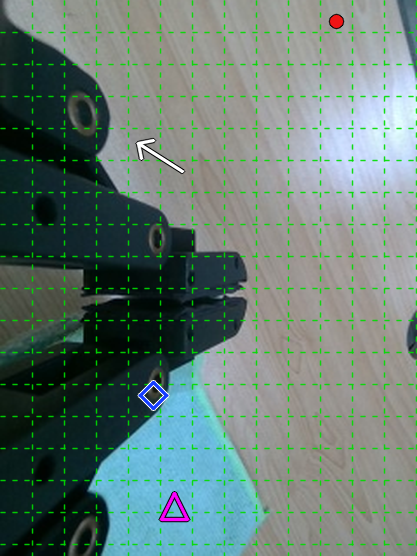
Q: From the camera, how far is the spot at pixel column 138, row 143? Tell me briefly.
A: The camera is 18.4 centimeters from the spot at pixel column 138, row 143.
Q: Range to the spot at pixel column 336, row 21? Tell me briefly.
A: Around 24.3 centimeters.
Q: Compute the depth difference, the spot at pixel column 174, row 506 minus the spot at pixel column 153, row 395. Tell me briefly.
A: Something like 14.0 centimeters.
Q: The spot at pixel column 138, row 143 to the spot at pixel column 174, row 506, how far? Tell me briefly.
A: Approximately 20.0 centimeters.
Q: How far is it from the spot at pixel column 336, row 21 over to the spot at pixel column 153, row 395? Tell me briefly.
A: ~27.3 centimeters
